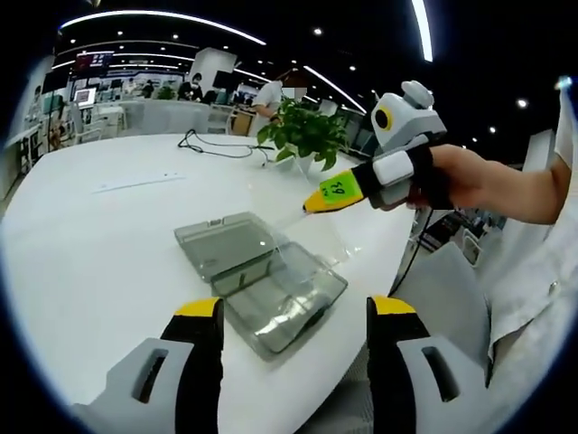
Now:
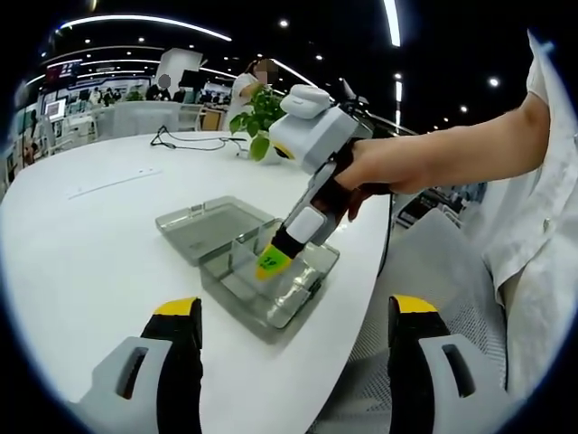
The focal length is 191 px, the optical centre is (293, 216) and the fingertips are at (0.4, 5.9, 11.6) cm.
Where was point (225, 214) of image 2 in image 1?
[243, 231]
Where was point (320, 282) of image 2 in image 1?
[323, 311]
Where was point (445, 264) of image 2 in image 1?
[451, 303]
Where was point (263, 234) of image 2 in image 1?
[276, 256]
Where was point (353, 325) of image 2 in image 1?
[350, 349]
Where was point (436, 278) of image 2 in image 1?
[440, 316]
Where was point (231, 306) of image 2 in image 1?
[236, 325]
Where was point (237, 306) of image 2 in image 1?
[241, 326]
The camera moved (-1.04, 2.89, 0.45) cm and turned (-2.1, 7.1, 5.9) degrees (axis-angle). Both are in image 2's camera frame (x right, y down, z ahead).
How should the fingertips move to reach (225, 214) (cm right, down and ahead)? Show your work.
In image 1: (243, 231)
Lens distortion: small
Corrected for the turn = (243, 231) rotated by (2.1, -7.1, -5.9) degrees = (218, 231)
Parallax in y = 231 - 214 = 17 px
Pixels from centre = 231 - 216 = 15 px
Depth = (focal length · move down - pixels from centre · move ahead) / parallax = (191 · 2.89 - 15 · 0.45) / 17 = (551.99 - 6.75) / 17 = 545.24 / 17 = 32.1 cm
Right of the camera ≈ -12.0 cm
Down from the camera ≈ -0.3 cm
Offset = (right, down, depth) - fingertips = (-12.0, -0.3, 32.1) - (0.4, 5.9, 11.6) = (-12.4, -6.2, 20.5) cm
Between the fingers? no
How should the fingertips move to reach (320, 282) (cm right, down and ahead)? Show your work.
In image 1: (323, 311)
Lens distortion: too large to triangulate
Depth ≈ 21.5 cm
Right of the camera ≈ 3.2 cm
Down from the camera ≈ 7.9 cm
Offset = (right, down, depth) - fingertips = (3.2, 7.9, 21.5) - (0.4, 5.9, 11.6) = (2.8, 2.0, 9.9) cm
Between the fingers? no
